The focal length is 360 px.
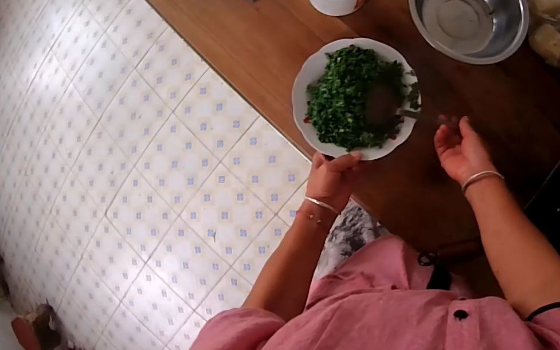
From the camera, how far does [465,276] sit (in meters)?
0.533

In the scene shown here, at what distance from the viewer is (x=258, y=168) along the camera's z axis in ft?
4.655

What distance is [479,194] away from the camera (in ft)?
1.380

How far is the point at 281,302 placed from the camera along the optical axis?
1.454ft

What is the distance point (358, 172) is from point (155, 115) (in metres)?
1.218

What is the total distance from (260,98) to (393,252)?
0.345 metres

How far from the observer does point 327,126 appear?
53.5 centimetres

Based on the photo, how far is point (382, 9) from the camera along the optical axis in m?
0.561

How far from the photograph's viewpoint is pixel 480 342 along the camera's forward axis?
0.224 m

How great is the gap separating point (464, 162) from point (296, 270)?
28.9 cm

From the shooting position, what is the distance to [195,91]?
144.7 cm

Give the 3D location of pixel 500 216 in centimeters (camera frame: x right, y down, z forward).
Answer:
(27.2, 5.6, 37.9)

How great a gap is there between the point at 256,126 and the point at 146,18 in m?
0.786

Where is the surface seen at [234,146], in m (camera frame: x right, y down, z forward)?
(-0.187, -0.112, 1.430)

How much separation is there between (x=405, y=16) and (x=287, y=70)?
0.759 ft

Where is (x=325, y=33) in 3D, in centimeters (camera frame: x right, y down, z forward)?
(7.2, -24.7, 58.3)

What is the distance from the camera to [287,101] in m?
0.608

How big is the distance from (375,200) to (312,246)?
6.20 inches
